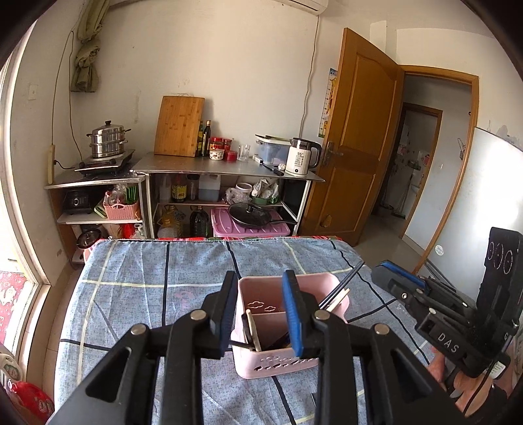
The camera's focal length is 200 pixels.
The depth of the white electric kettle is 1.20 meters.
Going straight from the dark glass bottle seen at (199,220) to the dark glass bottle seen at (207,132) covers 0.67 meters.
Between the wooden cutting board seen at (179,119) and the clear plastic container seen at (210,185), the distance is 0.54 meters.
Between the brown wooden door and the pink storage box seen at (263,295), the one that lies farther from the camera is the brown wooden door.
